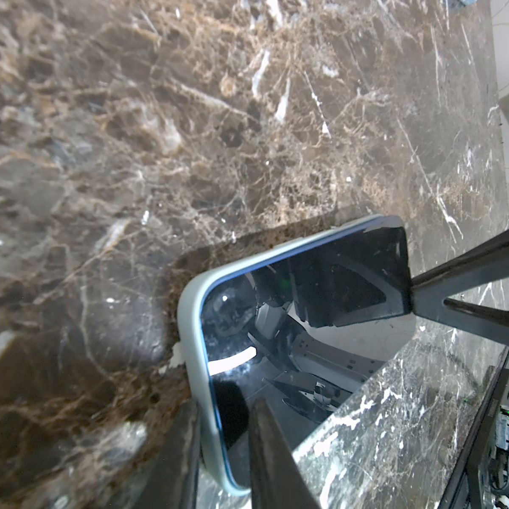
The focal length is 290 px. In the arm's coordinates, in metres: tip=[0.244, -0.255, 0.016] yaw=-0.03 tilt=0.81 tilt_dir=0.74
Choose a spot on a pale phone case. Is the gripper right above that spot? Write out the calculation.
Pale phone case: pixel (189, 335)
Going straight down, the gripper lands at: (221, 419)
Error right in the picture: about -0.012 m
Error up in the picture: about 0.027 m
Picture right, in the arm's axes = (cos(yaw), sin(yaw)) = (cos(-0.03), sin(-0.03)) = (1.000, -0.030)
Picture up, in the arm's axes = (-sin(yaw), cos(yaw)) = (0.030, 1.000)
Move = error right * picture right + error up * picture up = -0.012 * (1.000, -0.030) + 0.027 * (0.030, 1.000) = (-0.011, 0.027) m
New position = tip + move = (0.244, -0.255) + (-0.011, 0.027) = (0.233, -0.228) m
Distance to move = sqrt((-0.011)^2 + 0.027^2) = 0.029 m
Lined up (within 0.02 m)? 0.029 >= 0.02, so no
